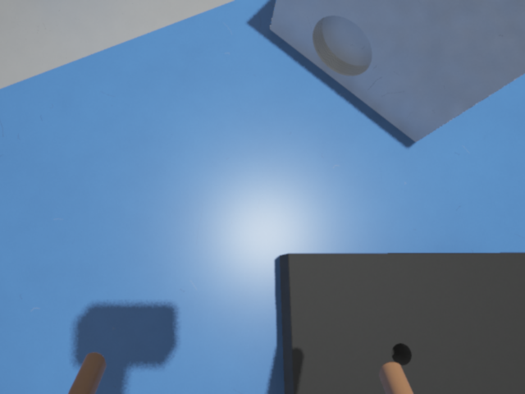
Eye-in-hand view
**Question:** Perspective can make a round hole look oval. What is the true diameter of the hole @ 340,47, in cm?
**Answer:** 5

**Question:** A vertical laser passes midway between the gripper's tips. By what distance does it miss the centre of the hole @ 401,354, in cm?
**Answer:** 10

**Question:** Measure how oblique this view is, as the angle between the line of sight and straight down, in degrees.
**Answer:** 15

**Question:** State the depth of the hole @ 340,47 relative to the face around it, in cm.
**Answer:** 1

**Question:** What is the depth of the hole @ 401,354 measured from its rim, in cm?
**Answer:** 2

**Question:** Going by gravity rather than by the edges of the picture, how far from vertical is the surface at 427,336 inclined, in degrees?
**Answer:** 90

